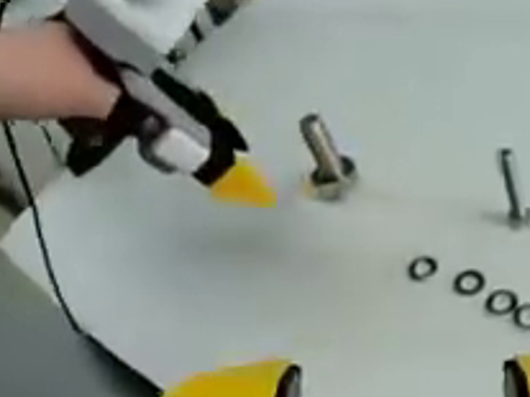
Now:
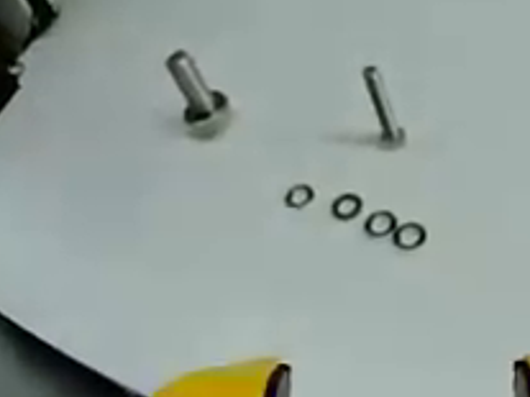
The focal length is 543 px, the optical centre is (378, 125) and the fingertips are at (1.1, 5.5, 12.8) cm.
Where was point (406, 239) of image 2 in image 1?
[526, 319]
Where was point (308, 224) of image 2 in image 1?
[429, 296]
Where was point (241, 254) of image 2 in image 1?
[360, 321]
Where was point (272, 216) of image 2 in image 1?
[393, 286]
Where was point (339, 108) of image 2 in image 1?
[468, 185]
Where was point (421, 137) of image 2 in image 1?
out of view
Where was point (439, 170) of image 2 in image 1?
out of view
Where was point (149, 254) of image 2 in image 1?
[265, 311]
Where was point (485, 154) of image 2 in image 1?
out of view
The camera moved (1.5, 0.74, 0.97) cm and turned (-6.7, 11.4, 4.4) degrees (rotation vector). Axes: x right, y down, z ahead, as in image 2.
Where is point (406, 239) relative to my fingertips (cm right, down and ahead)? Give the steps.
Match in image 1: (526, 319)
Lens distortion: too large to triangulate
Depth ≈ 29.9 cm
Right of the camera = (x - centre x) · depth / focal length = (406 - 378) · 29.9 / 543 = 1.5 cm
Down from the camera = (y - centre y) · depth / focal length = (239 - 125) · 29.9 / 543 = 6.3 cm
Offset = (right, down, depth) - fingertips = (1.5, 6.3, 29.9) - (1.1, 5.5, 12.8) = (0.4, 0.8, 17.1) cm
Between the fingers? no
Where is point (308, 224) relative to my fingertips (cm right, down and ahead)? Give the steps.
Match in image 1: (429, 296)
Lens distortion: too large to triangulate
Depth ≈ 32.2 cm
Right of the camera = (x - centre x) · depth / focal length = (308 - 378) · 32.2 / 543 = -4.2 cm
Down from the camera = (y - centre y) · depth / focal length = (224 - 125) · 32.2 / 543 = 5.9 cm
Offset = (right, down, depth) - fingertips = (-4.2, 5.9, 32.2) - (1.1, 5.5, 12.8) = (-5.3, 0.4, 19.4) cm
Between the fingers? no
